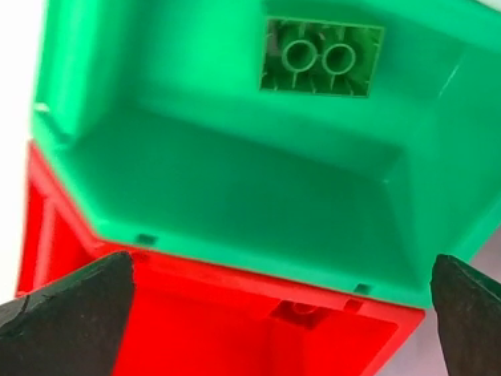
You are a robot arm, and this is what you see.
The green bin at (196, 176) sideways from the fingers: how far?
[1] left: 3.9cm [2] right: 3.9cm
1
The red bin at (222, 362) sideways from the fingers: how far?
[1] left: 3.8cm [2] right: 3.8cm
1
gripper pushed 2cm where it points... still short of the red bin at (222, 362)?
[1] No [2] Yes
2
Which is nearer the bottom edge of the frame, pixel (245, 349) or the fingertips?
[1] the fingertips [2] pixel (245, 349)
2
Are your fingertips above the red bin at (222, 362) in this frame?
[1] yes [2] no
1
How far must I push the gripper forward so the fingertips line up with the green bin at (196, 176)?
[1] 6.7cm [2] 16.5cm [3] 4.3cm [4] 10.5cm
1
